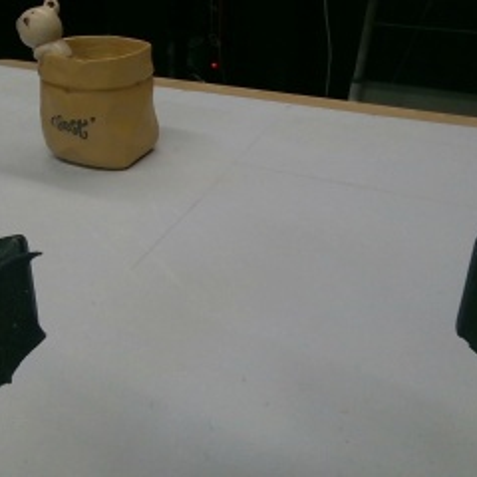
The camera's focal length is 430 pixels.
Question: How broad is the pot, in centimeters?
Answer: 7.8 centimetres

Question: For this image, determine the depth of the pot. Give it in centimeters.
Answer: 27.9 centimetres

